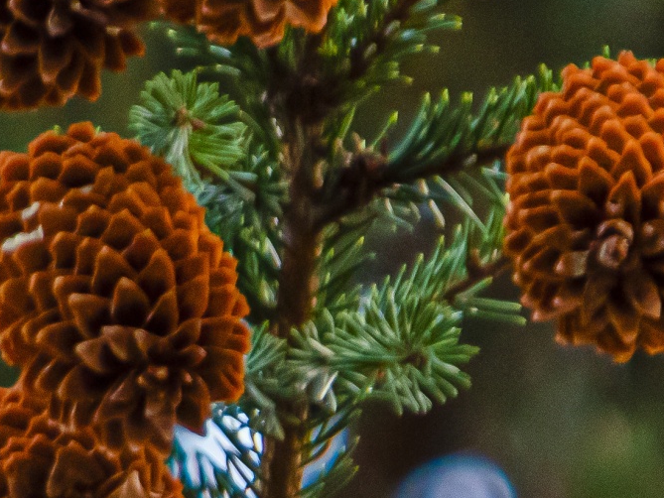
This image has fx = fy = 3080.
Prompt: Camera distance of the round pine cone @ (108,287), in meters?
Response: Its depth is about 0.490 m.

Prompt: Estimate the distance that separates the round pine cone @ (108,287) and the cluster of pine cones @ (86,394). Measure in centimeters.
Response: About 1.7 cm.

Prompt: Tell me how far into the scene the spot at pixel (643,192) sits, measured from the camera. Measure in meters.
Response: That's 0.501 m.

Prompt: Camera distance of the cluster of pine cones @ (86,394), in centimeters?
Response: It's roughly 49.1 cm from the lens.

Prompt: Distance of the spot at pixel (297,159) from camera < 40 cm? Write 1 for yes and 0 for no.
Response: 0

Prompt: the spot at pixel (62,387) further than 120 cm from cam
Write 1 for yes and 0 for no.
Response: 0

